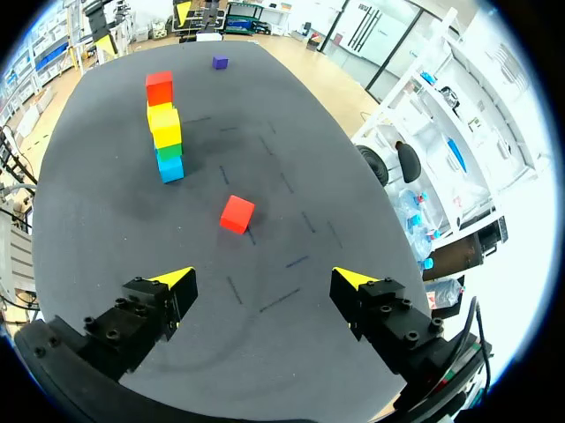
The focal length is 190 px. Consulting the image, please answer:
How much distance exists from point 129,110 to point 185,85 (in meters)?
0.13

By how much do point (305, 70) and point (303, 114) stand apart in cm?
239.7

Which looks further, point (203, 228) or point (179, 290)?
point (203, 228)

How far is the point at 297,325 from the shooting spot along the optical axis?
0.19 m

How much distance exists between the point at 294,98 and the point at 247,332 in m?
0.46

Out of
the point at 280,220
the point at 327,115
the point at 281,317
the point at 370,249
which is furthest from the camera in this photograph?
the point at 327,115

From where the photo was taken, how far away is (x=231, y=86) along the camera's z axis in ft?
1.14

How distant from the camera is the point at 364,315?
0.208ft

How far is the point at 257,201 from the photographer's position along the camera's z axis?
0.819 feet

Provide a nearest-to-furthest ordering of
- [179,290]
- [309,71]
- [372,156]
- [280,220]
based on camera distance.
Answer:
[179,290], [280,220], [372,156], [309,71]

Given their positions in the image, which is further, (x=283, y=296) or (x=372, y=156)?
(x=372, y=156)

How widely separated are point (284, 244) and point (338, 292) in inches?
5.60

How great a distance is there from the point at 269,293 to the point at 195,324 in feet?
0.31

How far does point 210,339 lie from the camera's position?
161 mm

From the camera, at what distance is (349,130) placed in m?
1.67

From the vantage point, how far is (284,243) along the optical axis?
9.27 inches

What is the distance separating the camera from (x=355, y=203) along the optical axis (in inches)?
11.86

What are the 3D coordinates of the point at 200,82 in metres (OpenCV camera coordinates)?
(-0.156, -0.276, 0.331)

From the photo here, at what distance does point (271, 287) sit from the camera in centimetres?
20.7

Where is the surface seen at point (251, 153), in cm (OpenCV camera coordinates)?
(-3.0, -8.0, 28.0)

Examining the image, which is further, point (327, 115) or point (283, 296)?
point (327, 115)

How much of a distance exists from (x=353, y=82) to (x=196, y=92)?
321.6 cm

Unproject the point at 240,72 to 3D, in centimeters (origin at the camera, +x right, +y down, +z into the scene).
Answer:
(-7.7, -34.0, 38.5)
